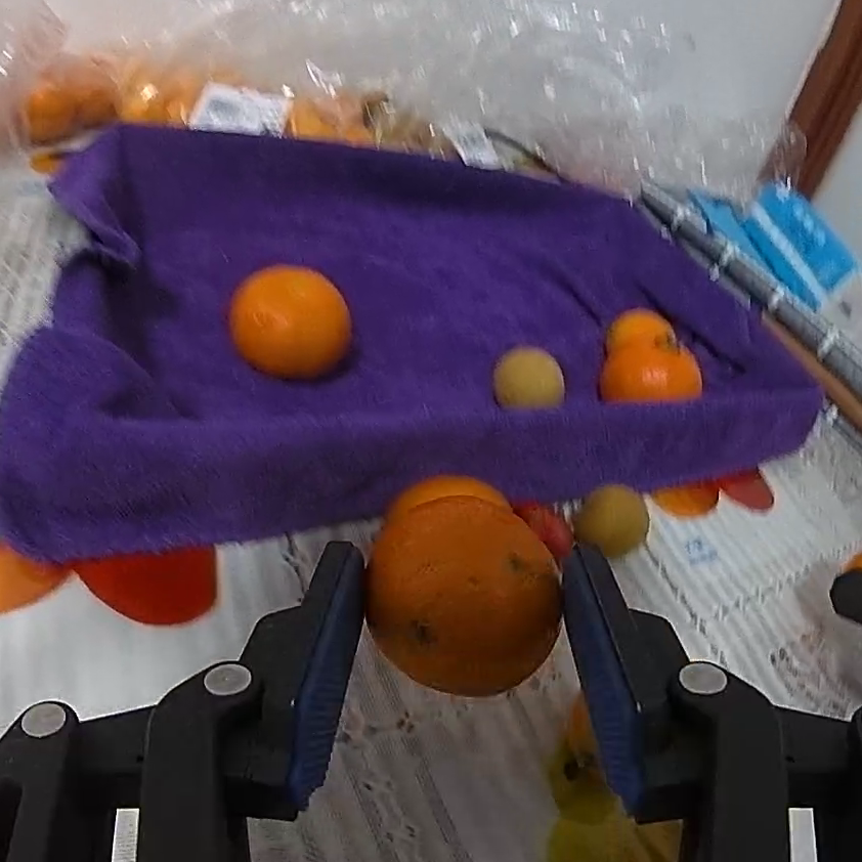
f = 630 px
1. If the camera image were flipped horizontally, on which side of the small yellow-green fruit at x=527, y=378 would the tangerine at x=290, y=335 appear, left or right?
right
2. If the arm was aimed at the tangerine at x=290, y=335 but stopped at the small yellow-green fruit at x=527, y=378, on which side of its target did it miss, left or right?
right
